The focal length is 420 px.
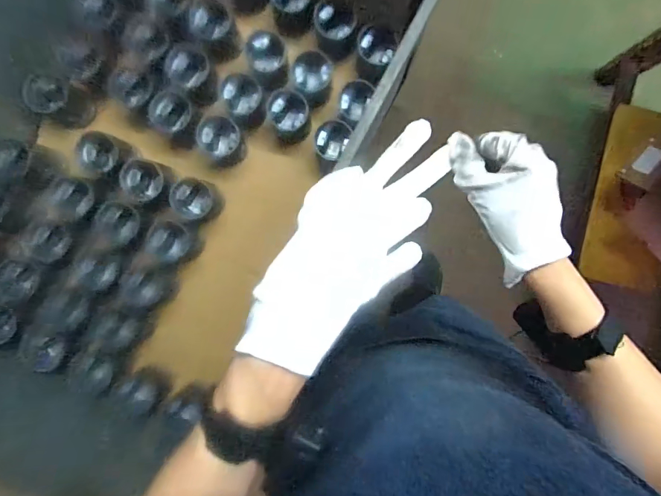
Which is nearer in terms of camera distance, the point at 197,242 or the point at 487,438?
the point at 487,438

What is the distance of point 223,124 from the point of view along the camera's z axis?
0.982 m

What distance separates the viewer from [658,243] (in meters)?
0.980

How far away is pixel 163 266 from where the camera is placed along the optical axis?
101.7 cm

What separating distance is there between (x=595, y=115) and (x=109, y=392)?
5.753ft

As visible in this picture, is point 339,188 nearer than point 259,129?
Yes

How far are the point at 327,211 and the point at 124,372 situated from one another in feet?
2.938

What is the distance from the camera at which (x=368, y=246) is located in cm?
36.6

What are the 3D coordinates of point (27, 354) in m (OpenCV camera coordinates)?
(-0.658, 0.236, 0.982)

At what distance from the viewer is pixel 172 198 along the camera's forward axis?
3.228 feet

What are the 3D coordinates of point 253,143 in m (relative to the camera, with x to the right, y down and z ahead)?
(-0.183, -0.253, 1.058)

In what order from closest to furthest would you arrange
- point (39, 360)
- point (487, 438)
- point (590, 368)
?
point (487, 438) < point (590, 368) < point (39, 360)

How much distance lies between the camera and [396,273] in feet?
1.214

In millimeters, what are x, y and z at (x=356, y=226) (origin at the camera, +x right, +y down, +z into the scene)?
(24, -18, 361)

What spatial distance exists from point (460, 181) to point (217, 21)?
86.8 centimetres

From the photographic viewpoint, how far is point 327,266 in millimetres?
357

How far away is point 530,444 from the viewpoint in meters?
0.279

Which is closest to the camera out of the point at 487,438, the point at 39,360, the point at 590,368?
the point at 487,438

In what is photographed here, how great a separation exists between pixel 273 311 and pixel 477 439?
0.183 meters

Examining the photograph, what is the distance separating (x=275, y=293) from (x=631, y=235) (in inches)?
44.86

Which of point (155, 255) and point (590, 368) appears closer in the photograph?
point (590, 368)

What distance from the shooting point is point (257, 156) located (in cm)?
106.8

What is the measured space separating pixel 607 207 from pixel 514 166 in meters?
1.076
